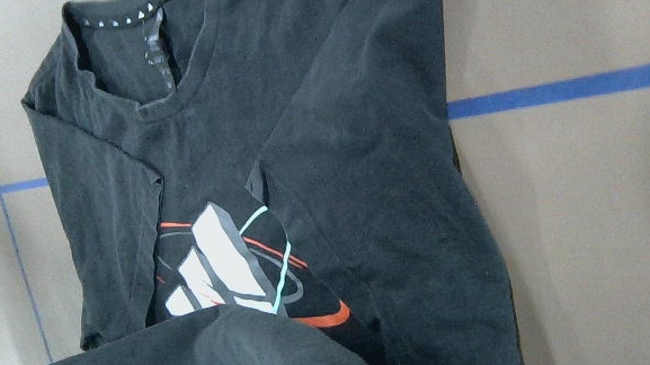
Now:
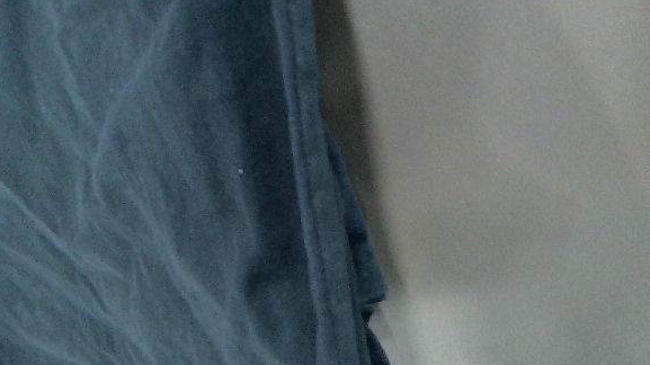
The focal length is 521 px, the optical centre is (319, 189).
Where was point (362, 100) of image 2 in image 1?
[524, 279]
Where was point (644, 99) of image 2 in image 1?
out of view
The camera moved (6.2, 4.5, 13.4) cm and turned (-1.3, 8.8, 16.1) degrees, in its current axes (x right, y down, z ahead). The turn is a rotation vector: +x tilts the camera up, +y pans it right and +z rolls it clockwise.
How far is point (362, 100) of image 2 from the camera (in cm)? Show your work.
Match in image 1: (524, 279)
Lens distortion: small
With the camera's turn undone = (524, 279) rotated by (1.3, -8.8, -16.1) degrees = (451, 217)
Shift in y = 217 - 100 = 117 px
Pixels from centre = 217 - 189 = 28 px
Depth = (focal length · move down - pixels from centre · move ahead) / shift = (521 · 4.5 - 28 · 13.4) / 117 = (2344.5 - 375.2) / 117 = 1969.3 / 117 = 16.8 cm
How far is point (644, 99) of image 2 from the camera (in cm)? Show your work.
Match in image 1: out of view, so can't triangulate
Depth ≈ 13.7 cm
